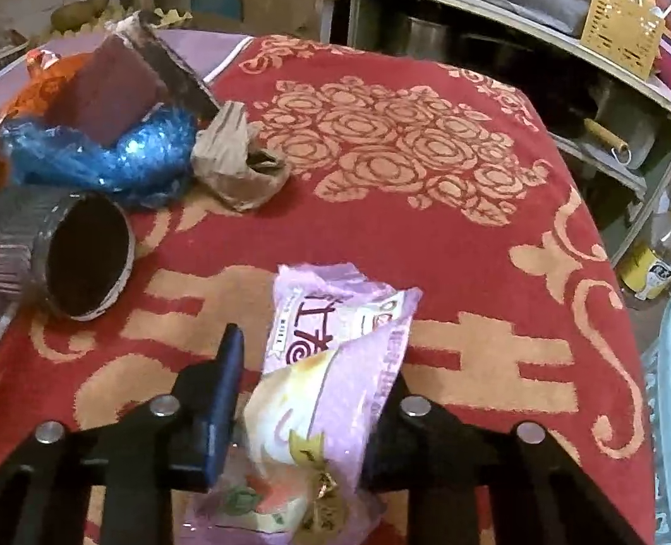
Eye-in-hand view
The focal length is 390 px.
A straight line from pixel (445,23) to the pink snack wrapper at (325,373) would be 34.6 inches long.
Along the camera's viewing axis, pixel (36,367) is 5.1 inches out.
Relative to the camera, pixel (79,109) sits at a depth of 6.9 inches.
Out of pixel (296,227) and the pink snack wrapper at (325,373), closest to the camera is the pink snack wrapper at (325,373).
